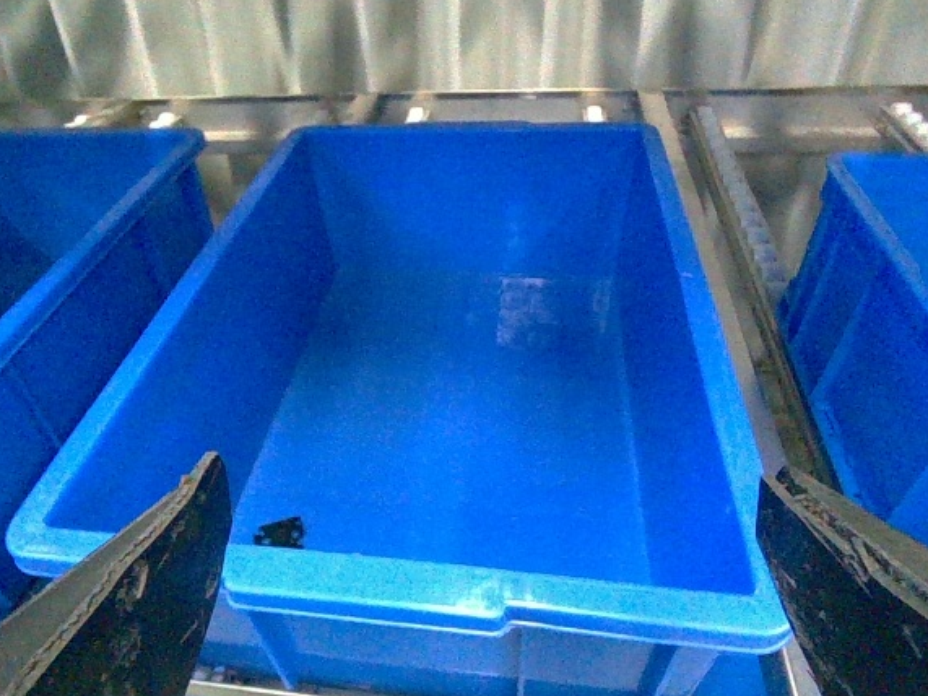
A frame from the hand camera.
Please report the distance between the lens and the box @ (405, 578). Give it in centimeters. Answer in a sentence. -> From the viewpoint of this photo, the box is 26.9 centimeters away.
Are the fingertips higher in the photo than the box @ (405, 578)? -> Yes.
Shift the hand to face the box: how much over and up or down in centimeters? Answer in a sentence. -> The in-plane displacement between the gripper axis and the box amounts to 2.2 centimeters to the left and 15.0 centimeters down.
